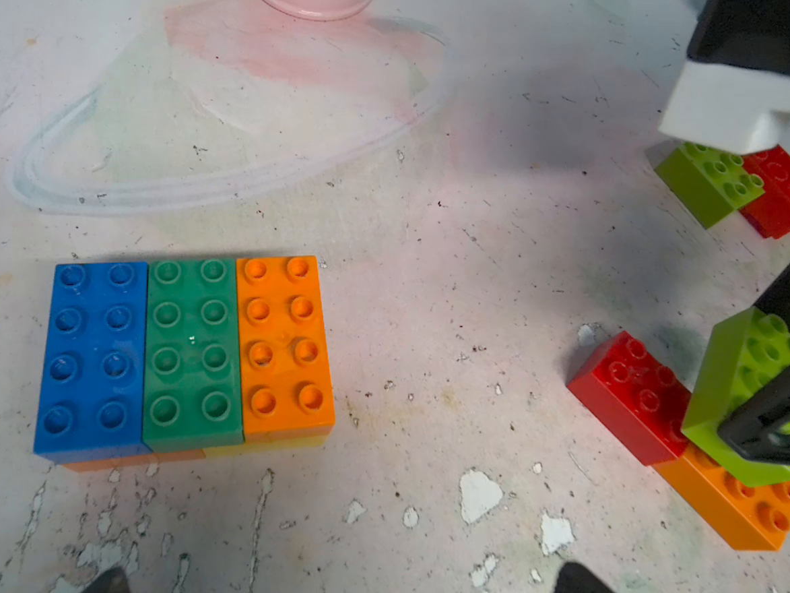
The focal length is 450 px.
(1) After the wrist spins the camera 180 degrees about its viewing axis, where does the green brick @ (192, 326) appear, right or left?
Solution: right
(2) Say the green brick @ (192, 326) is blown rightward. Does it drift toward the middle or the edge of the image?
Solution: the middle
